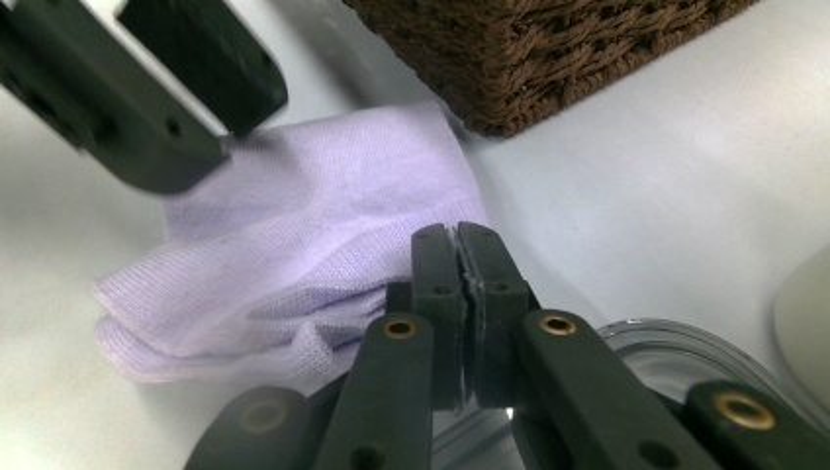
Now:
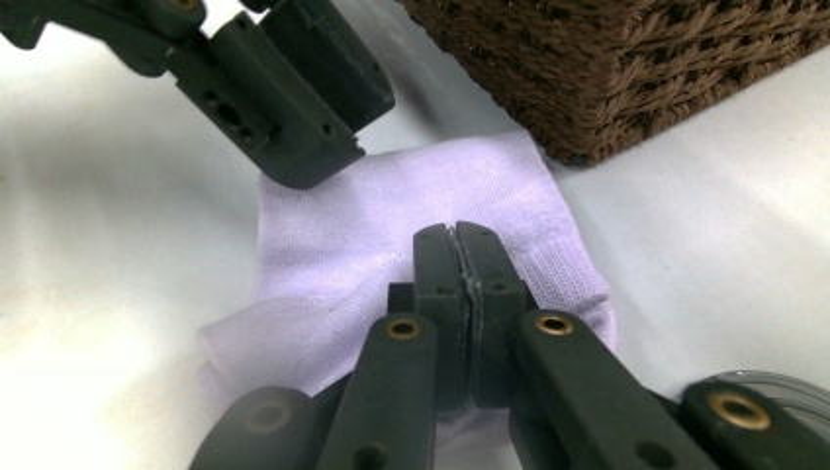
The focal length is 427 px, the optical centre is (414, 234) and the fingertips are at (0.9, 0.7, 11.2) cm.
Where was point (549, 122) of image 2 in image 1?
[463, 95]
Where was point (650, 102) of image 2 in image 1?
[558, 71]
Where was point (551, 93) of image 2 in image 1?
[462, 66]
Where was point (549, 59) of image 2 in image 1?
[456, 33]
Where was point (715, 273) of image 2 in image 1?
[622, 232]
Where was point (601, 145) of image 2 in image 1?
[514, 115]
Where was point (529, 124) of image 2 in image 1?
[449, 98]
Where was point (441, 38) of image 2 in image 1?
[368, 19]
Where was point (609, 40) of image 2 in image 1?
[496, 9]
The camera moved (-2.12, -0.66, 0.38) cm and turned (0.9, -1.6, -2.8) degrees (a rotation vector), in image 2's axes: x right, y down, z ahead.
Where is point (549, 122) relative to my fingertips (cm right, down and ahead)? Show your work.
Same point in image 1: (463, 95)
Lens distortion: small
Without the rotation = (463, 95) rotated by (-0.9, 1.6, 2.8) degrees = (481, 105)
Disparity in x = 481 - 549 = -68 px
Pixels from centre = 481 - 414 = 67 px
Depth = (focal length · move right - pixels from centre · move ahead) / disparity = (427 · (-2.12) - 67 · 0.38) / (-68) = (-905.24 - 25.46) / (-68) = -930.7 / (-68) = 13.7 cm
Right of the camera = (x - centre x) · depth / focal length = (549 - 414) · 13.7 / 427 = 4.3 cm
Down from the camera = (y - centre y) · depth / focal length = (122 - 234) · 13.7 / 427 = -3.6 cm
From the fingertips = (right, down, depth) - fingertips = (4.3, -3.6, 13.7) - (0.9, 0.7, 11.2) = (3.4, -4.3, 2.5) cm
Between the fingers? no
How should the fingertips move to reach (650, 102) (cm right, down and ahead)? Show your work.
Same point in image 1: (558, 71)
Lens distortion: small
Without the rotation = (558, 71) rotated by (-0.9, 1.6, 2.8) degrees = (578, 85)
Disparity in x = 578 - 650 = -72 px
Pixels from centre = 578 - 414 = 164 px
Depth = (focal length · move right - pixels from centre · move ahead) / disparity = (427 · (-2.12) - 164 · 0.38) / (-72) = (-905.24 - 62.32) / (-72) = -967.56 / (-72) = 13.4 cm
Right of the camera = (x - centre x) · depth / focal length = (650 - 414) · 13.4 / 427 = 7.4 cm
Down from the camera = (y - centre y) · depth / focal length = (102 - 234) · 13.4 / 427 = -4.1 cm
From the fingertips = (right, down, depth) - fingertips = (7.4, -4.1, 13.4) - (0.9, 0.7, 11.2) = (6.5, -4.8, 2.2) cm
Between the fingers? no
